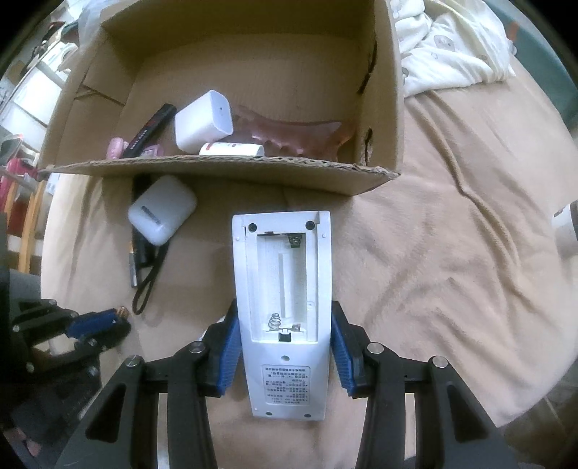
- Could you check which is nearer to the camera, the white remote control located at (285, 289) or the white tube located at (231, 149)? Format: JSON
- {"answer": "white remote control"}
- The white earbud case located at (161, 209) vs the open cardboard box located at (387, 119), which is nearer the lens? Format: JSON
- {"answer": "open cardboard box"}
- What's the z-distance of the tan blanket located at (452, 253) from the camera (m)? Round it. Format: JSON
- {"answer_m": 0.14}
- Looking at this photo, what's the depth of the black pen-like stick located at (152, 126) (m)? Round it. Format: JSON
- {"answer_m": 0.16}
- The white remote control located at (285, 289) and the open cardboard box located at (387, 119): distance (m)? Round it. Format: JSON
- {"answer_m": 0.09}
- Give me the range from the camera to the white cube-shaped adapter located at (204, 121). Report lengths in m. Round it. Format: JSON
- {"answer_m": 0.14}
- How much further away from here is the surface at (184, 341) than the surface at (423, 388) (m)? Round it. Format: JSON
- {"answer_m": 0.09}
